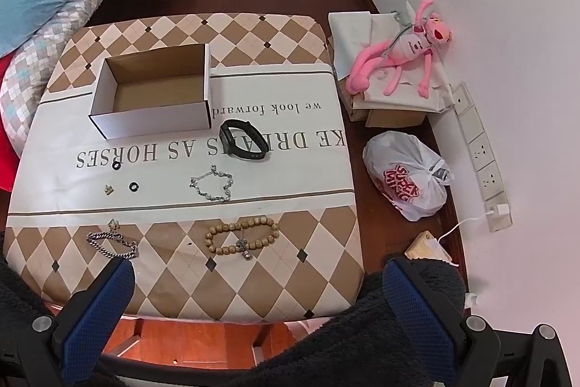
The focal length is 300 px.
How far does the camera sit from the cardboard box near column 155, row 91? 481 millimeters
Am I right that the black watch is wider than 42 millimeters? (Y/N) Y
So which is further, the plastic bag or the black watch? the plastic bag
